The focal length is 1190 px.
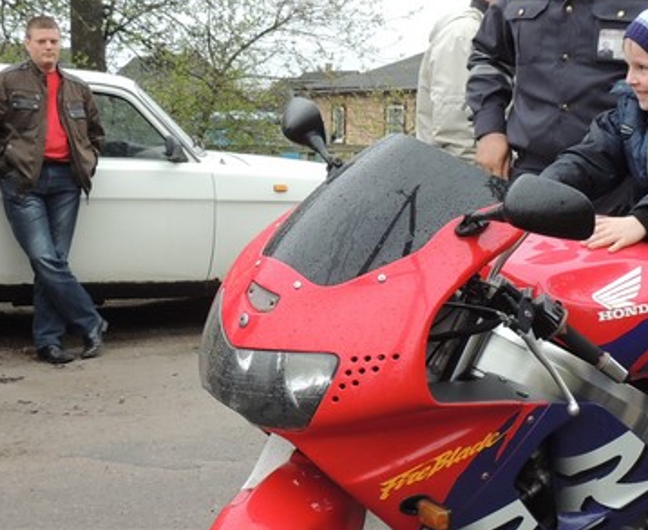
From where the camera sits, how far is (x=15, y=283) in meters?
7.72

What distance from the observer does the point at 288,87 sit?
13.8 metres

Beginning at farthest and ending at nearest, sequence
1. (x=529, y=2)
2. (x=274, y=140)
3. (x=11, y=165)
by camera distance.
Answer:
(x=274, y=140) > (x=11, y=165) > (x=529, y=2)

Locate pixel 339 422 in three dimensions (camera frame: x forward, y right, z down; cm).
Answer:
(229, 3, 30)

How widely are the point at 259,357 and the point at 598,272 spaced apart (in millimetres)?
899

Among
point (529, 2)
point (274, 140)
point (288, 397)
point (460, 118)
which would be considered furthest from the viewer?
point (274, 140)

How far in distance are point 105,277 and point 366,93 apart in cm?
816

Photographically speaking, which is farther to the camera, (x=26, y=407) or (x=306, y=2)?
(x=306, y=2)

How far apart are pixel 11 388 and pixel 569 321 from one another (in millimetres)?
4813

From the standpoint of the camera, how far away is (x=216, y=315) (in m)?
2.53

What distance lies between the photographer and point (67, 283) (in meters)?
7.52

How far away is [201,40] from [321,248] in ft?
34.8

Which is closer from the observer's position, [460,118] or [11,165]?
[460,118]

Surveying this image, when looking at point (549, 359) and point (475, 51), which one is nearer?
point (549, 359)

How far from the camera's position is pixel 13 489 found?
4983 mm

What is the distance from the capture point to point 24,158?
24.0ft

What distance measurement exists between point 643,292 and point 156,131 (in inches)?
232

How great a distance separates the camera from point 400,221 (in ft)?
8.20

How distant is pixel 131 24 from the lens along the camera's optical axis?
12.1 metres

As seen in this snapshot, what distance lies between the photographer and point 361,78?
1507 centimetres

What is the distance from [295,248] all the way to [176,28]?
1031 cm

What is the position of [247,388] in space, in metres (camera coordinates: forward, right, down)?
(2.34, -0.15, 0.24)

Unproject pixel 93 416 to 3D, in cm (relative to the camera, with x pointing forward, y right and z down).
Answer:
(622, -121, 80)
